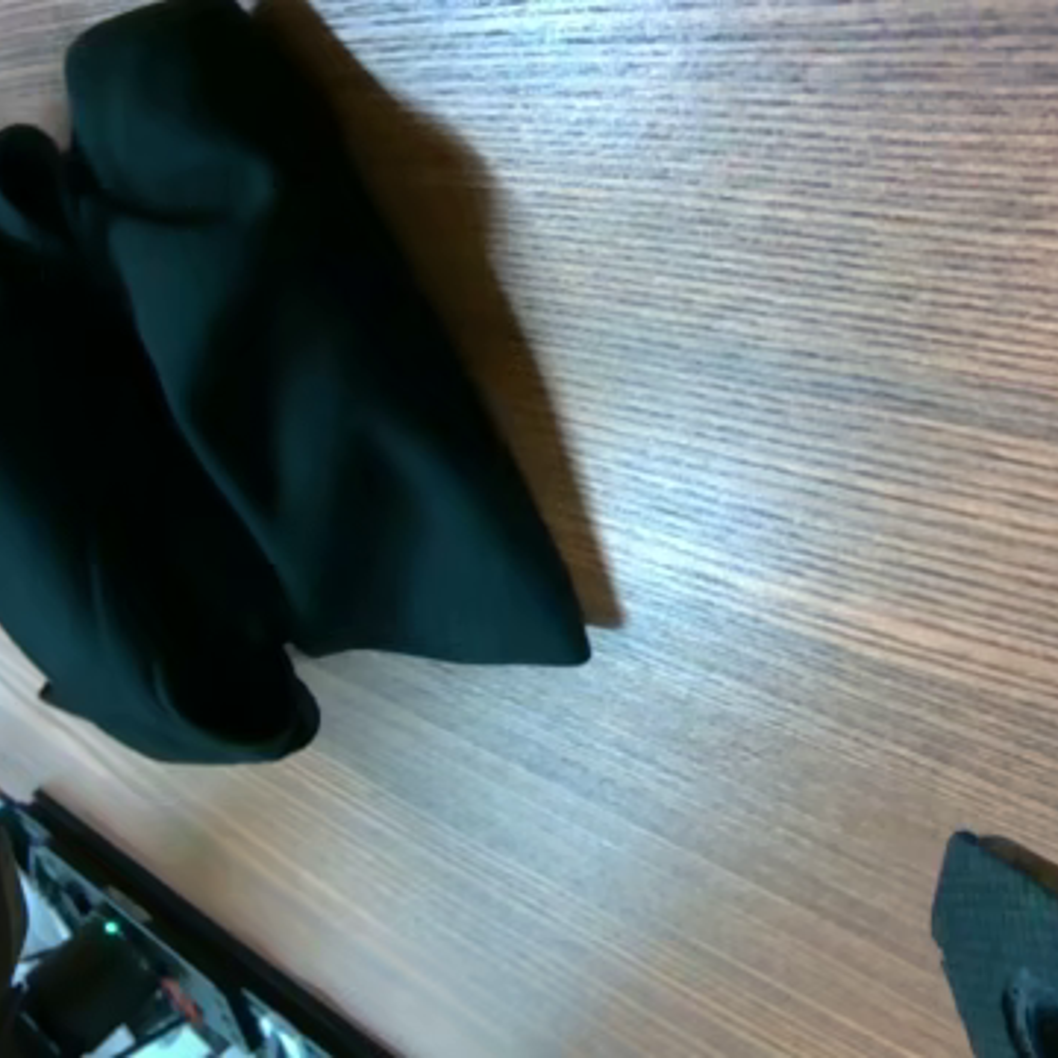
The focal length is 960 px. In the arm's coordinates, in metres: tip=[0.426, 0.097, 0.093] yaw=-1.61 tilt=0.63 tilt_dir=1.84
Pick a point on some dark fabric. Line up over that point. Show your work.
Dark fabric: at (186, 415)
Spot straight below the gripper: (846, 450)
Error right in the image ≈ -0.113 m
Error up in the image ≈ -0.005 m (measured parallel to the ground, though from here the point appears above the landing spot)
Image right, in the arm's axes = (cos(yaw), sin(yaw)) = (cos(-1.61), sin(-1.61)) = (-0.039, -0.999)
Image up, in the arm's axes = (-sin(yaw), cos(yaw)) = (0.999, -0.039)
Move = error right × image right + error up × image up = -0.113 × (-0.039, -0.999) + (-0.005) × (0.999, -0.039) = (-0.001, 0.113) m
Target = tip + move = (0.426, 0.097) + (-0.001, 0.113) = (0.425, 0.210) m
Distance to move = √((-0.001)² + 0.113²) = 0.113 m
Lined up before the move (within 0.02 m)? 0.113 ≥ 0.02, so no
